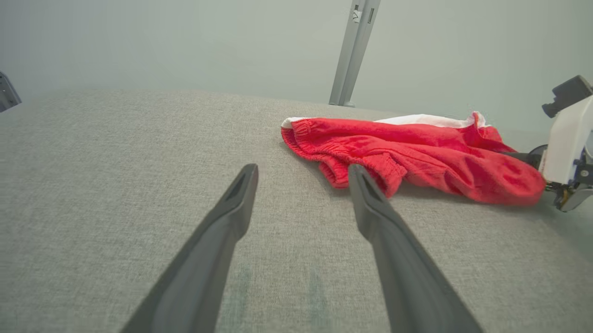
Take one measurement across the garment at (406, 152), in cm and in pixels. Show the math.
Physical span: about 24.2 cm
Opposite edges: (287, 144), (518, 160)
Apparent span = sqrt((518 - 287)^2 + (160 - 144)^2) = 232 px
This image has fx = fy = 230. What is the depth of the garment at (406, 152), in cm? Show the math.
Distance from the camera = focal length * physical span / apparent span = 230 * 24.2 / 232 = 24.0 cm
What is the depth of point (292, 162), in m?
0.235
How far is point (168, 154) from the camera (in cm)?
21.8
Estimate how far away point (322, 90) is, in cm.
71.0
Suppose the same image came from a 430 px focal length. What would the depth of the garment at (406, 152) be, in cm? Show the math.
Distance from the camera = focal length * physical span / apparent span = 430 * 24.2 / 232 = 44.9 cm
